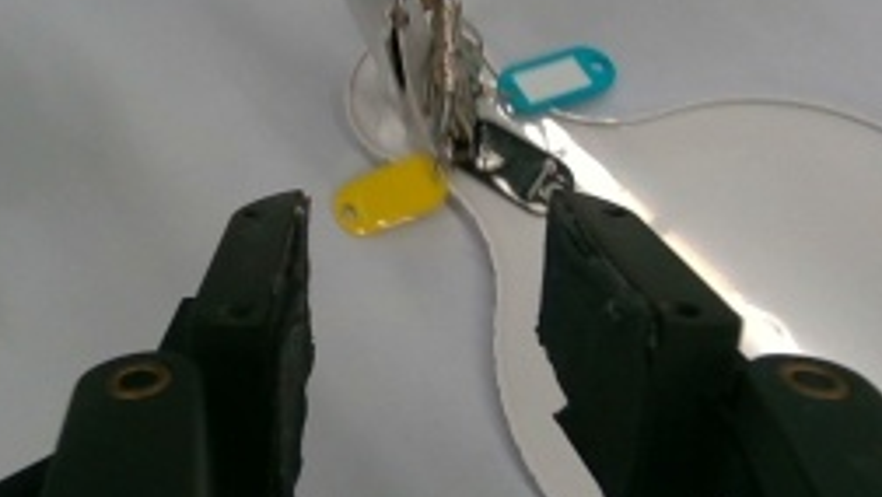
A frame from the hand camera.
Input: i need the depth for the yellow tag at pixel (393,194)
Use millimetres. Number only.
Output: 287
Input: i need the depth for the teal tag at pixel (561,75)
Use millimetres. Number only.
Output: 289
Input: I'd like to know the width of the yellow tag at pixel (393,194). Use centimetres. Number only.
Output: 2.1
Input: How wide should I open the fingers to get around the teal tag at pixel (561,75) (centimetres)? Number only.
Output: 2.2
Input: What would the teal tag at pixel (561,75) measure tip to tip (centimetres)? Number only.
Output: 4.3
